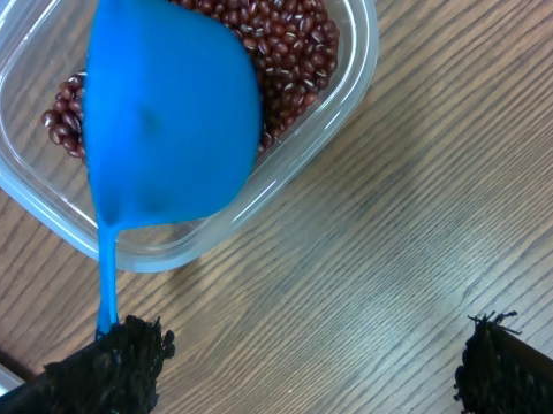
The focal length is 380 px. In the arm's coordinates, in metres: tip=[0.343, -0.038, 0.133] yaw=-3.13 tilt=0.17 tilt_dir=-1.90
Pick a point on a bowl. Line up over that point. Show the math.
Bowl: pixel (5, 131)
Going straight down, the gripper lands at: (306, 201)
Offset right in the picture: about -0.123 m
Offset up in the picture: about 0.046 m
Picture right, in the arm's axes = (cos(yaw), sin(yaw)) = (cos(-3.13), sin(-3.13)) = (-1.000, -0.012)
Picture up, in the arm's axes = (-sin(yaw), cos(yaw)) = (0.012, -1.000)
Move = offset right * picture right + offset up * picture up = -0.123 * (-1.000, -0.012) + 0.046 * (0.012, -1.000) = (0.124, -0.045) m
New position = tip + move = (0.343, -0.038) + (0.124, -0.045) = (0.467, -0.083) m
Length of the move = sqrt(0.124^2 + (-0.045)^2) = 0.132 m
Lined up already (within 0.02 m)? 0.132 >= 0.02, so no
